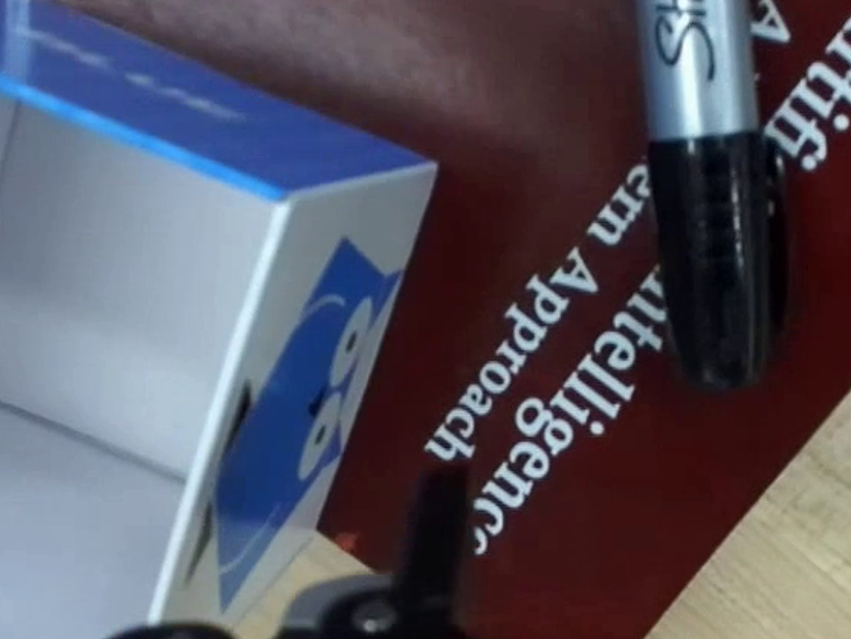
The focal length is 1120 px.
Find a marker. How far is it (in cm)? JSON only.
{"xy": [709, 156], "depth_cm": 20.8}
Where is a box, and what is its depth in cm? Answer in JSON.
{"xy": [3, 263], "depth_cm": 24.6}
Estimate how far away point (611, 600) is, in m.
0.25
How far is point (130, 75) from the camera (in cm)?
18.5
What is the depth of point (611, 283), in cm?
23.8
